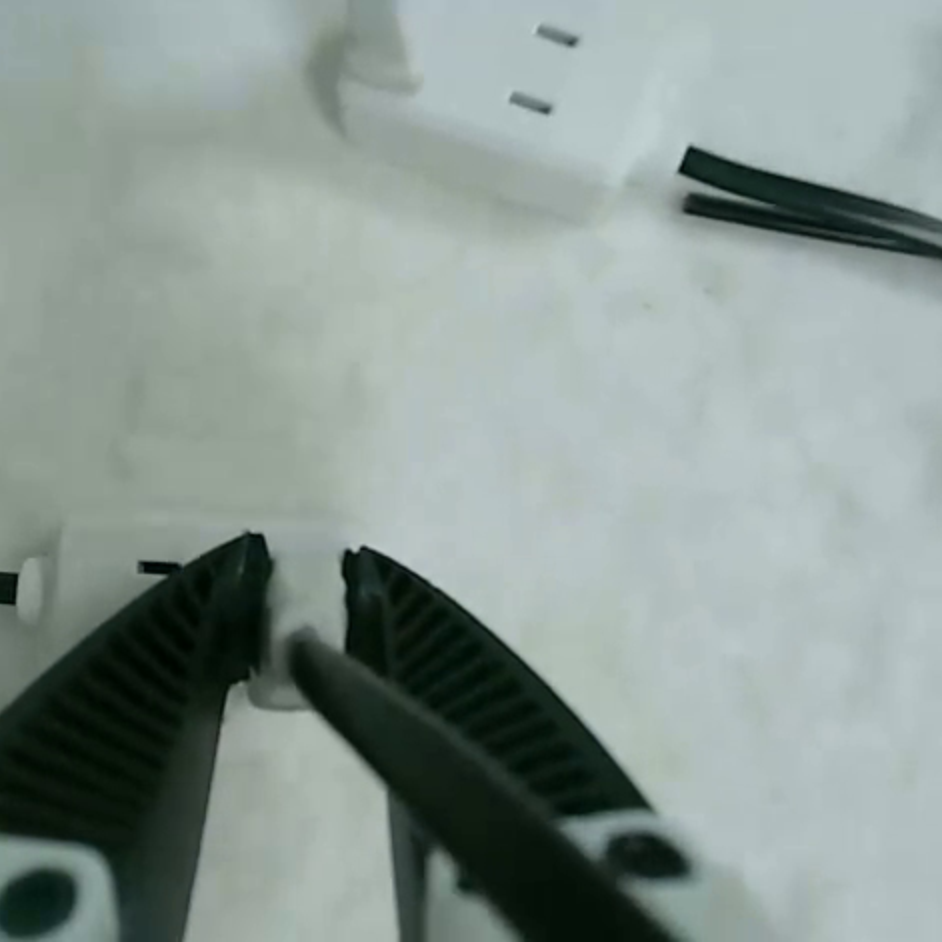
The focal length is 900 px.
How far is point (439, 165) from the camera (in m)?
0.160
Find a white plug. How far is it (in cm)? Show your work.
Location: (531, 93)
Opposite edges: (349, 40), (674, 133)
Span in pixels = √((674 - 349)² + (133 - 40)²) = 338 px
Actual span ≈ 5.9 cm
Depth = focal length × actual span / span in pixels = 900 × 5.9 / 338 = 15.7 cm
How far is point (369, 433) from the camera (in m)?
0.156
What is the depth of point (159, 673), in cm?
10.3
